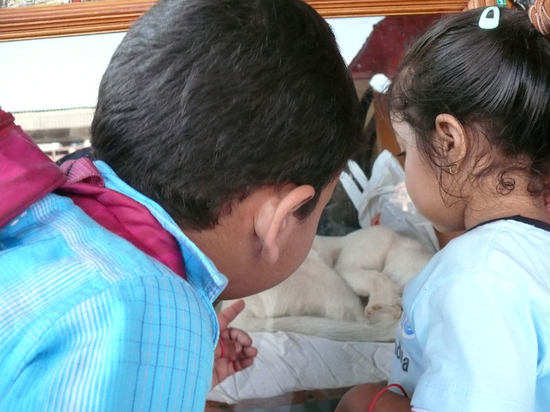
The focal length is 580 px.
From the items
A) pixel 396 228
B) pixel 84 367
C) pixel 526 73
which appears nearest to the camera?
pixel 84 367

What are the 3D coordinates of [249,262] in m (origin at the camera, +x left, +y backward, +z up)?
(0.02, -0.54, -0.05)

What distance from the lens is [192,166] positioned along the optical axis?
457 mm

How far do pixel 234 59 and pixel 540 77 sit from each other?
15.2 inches

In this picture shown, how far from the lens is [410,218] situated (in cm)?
103

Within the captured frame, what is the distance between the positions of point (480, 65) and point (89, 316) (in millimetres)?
528

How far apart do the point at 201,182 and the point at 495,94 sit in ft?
1.23

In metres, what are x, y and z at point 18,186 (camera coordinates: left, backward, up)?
(0.17, -0.37, 0.01)

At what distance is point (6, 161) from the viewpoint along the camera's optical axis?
0.38 metres

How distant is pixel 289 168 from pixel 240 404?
440 millimetres

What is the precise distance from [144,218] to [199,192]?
5cm

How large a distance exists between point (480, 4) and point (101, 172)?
698 millimetres

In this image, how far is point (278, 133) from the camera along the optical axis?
467 mm

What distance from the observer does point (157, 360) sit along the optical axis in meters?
0.35

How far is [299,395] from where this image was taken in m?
0.81

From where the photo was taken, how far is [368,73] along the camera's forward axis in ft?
3.25

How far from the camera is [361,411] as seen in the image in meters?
0.70

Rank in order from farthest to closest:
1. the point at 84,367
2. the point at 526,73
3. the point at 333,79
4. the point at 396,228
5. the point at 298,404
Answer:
1. the point at 396,228
2. the point at 298,404
3. the point at 526,73
4. the point at 333,79
5. the point at 84,367

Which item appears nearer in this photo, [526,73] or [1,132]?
[1,132]

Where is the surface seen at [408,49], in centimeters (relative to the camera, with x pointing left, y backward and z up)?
(-18, -78, 21)

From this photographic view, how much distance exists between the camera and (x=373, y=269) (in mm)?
963

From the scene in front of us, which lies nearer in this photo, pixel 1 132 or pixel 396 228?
pixel 1 132
